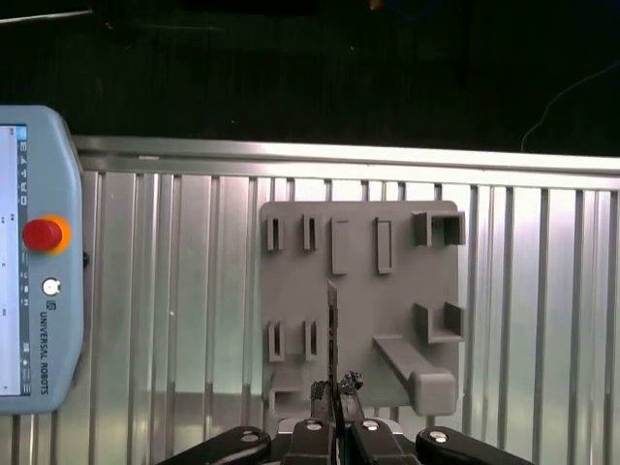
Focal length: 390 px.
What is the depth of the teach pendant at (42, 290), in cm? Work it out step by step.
Actual size ≈ 29.0 cm
Opposite edges: (42, 106), (42, 412)
Size in pixels = 412 − 106 = 306 px
Distance = focal length × actual size / size in pixels = 390 × 29.0 / 306 = 37.0 cm
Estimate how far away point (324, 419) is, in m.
0.130
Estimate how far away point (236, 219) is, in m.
0.401
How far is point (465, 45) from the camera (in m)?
1.195
